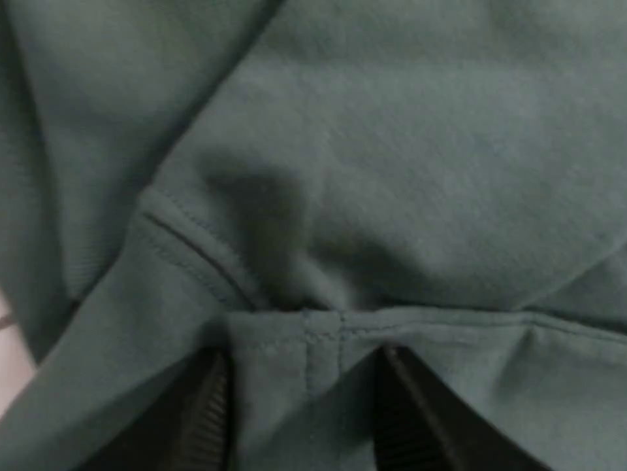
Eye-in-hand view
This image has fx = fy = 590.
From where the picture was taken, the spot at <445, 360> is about 4.5 inches away.
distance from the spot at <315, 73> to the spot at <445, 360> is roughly 2.3 inches
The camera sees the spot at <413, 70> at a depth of 4.1 inches.
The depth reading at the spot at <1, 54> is 4.4 inches.
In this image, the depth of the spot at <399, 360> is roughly 4.2 inches.
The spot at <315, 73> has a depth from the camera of 4.1 inches.
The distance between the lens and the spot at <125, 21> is 4.1 inches.
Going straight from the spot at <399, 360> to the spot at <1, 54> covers 3.7 inches.
